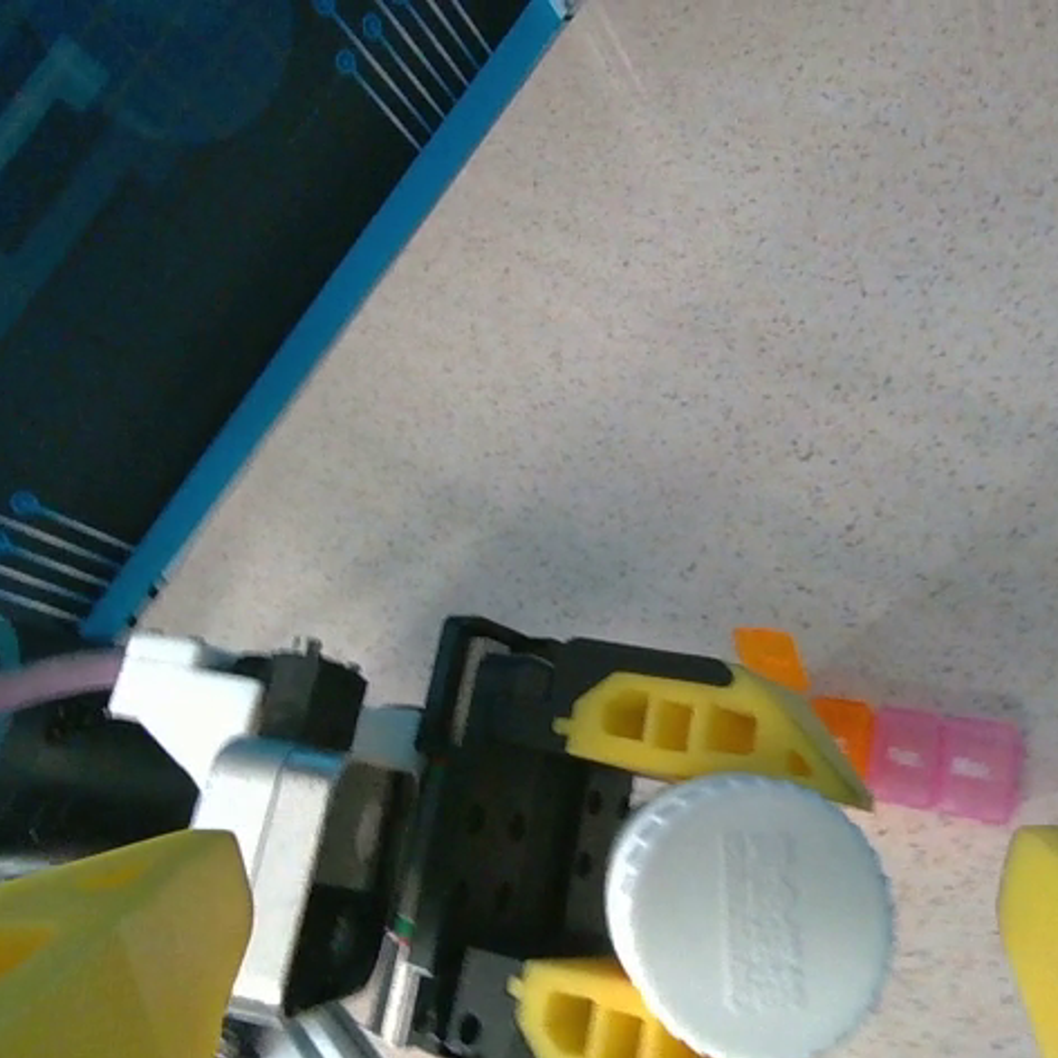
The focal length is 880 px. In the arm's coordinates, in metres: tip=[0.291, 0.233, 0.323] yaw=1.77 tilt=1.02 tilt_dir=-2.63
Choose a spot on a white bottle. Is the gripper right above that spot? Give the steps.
White bottle: pixel (754, 922)
Where the gripper would land: (757, 909)
Gap right in the image ≈ -0.001 m
Gap up in the image ≈ -0.002 m
Image right, in the arm's axes = (cos(yaw), sin(yaw)) = (cos(1.77), sin(1.77)) = (-0.198, 0.980)
Image up, in the arm's axes = (-sin(yaw), cos(yaw)) = (-0.980, -0.198)
Move = gap right × image right + gap up × image up = -0.001 × (-0.198, 0.980) + (-0.002) × (-0.980, -0.198) = (0.002, -0.001) m
Goal = tip + move = (0.291, 0.233) + (0.002, -0.001) = (0.293, 0.232) m
Length of the move = √(0.002² + (-0.001)²) = 0.002 m
Lined up (within 0.02 m)? 0.002 < 0.02, so yes
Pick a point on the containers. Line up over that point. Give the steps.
Containers: pixel (908, 749)
Where the gripper would land: (757, 909)
Gap right in the image ≈ -0.008 m (measured in the arm's xy plane; from this camera angle, the point appears right of the landing spot)
Gap up in the image ≈ 0.081 m
Image right, in the arm's axes = (cos(yaw), sin(yaw)) = (cos(1.77), sin(1.77)) = (-0.198, 0.980)
Image up, in the arm's axes = (-sin(yaw), cos(yaw)) = (-0.980, -0.198)
Move = gap right × image right + gap up × image up = -0.008 × (-0.198, 0.980) + 0.081 × (-0.980, -0.198) = (-0.078, -0.024) m
Goal = tip + move = (0.291, 0.233) + (-0.078, -0.024) = (0.213, 0.209) m
Length of the move = √((-0.078)² + (-0.024)²) = 0.082 m
Already lined up (within 0.02 m)? 0.082 ≥ 0.02, so no
